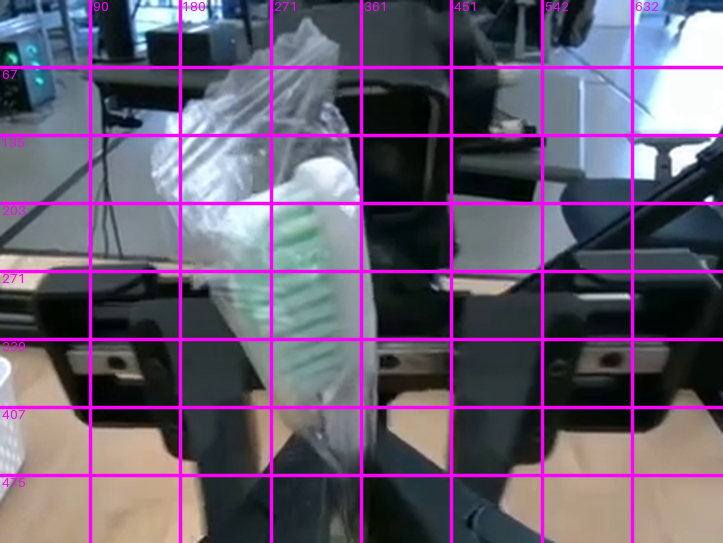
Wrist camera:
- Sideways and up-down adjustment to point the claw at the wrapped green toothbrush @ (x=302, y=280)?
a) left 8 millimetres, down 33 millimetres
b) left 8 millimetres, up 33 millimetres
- b) left 8 millimetres, up 33 millimetres
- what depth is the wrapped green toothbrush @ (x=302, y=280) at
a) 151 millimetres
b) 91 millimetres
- b) 91 millimetres
